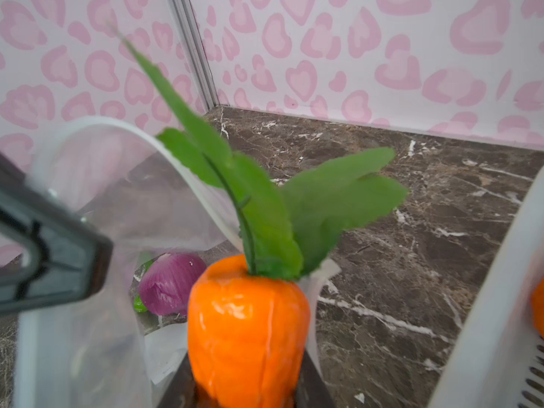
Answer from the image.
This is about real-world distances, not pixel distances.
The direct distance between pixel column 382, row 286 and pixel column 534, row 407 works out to 11.5 cm.
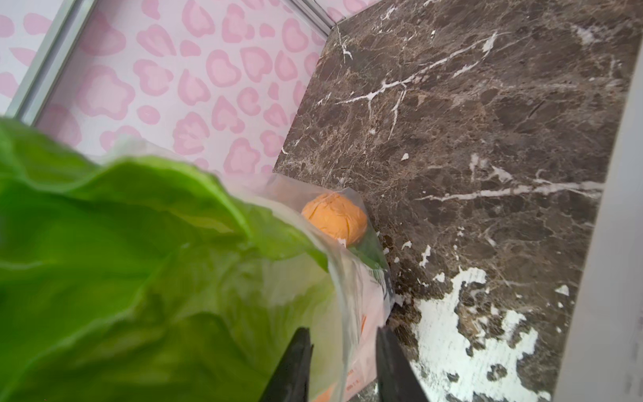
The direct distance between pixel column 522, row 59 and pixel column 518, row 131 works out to 7.3 cm.
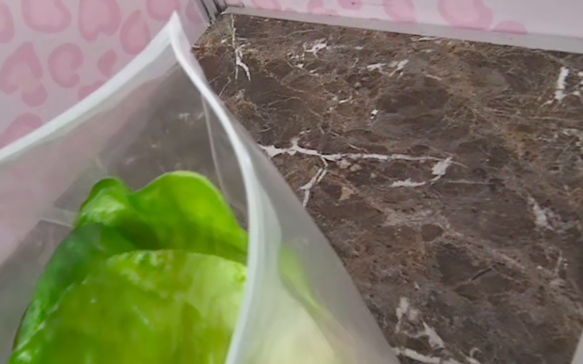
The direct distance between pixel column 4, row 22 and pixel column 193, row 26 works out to 31.3 cm.
